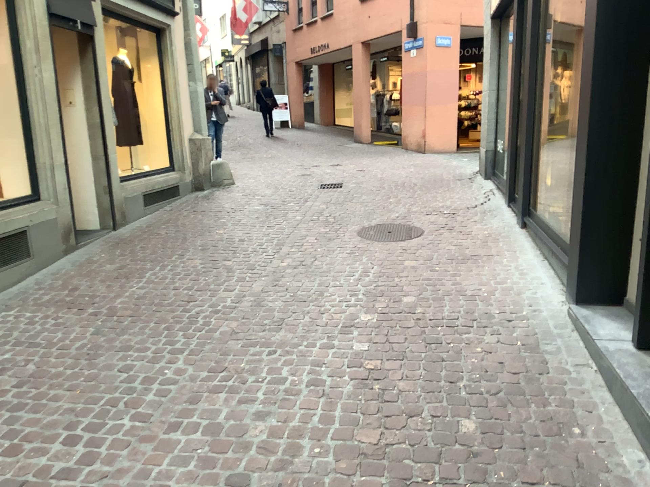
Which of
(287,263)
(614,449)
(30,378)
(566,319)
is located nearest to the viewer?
(614,449)

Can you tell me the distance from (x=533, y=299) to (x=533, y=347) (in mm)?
705

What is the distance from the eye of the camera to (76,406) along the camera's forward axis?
2773mm

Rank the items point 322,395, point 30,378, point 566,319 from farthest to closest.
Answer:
1. point 566,319
2. point 30,378
3. point 322,395

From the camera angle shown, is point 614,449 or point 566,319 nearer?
point 614,449

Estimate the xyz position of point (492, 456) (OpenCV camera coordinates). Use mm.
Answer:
(720, 886, 2236)

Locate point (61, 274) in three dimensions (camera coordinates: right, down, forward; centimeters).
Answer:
(-238, 28, 494)

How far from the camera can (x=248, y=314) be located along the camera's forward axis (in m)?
3.83

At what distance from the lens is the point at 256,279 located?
14.9ft

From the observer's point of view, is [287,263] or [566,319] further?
[287,263]

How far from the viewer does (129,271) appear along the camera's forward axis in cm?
487

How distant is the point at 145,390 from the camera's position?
2.90 metres

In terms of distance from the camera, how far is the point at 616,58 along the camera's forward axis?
308cm

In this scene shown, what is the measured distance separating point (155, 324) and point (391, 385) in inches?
69.9

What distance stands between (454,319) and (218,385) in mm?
1570

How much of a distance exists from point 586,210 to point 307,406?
6.71ft

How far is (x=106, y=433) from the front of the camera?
2.55 m

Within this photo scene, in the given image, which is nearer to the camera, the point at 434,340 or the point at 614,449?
the point at 614,449

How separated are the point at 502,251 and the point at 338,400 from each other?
2636mm

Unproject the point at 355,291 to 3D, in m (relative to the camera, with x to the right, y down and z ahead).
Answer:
(0.28, 0.37, 4.12)

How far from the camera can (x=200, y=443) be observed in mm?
2445

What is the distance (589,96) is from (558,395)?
174cm

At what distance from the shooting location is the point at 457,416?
2523 mm
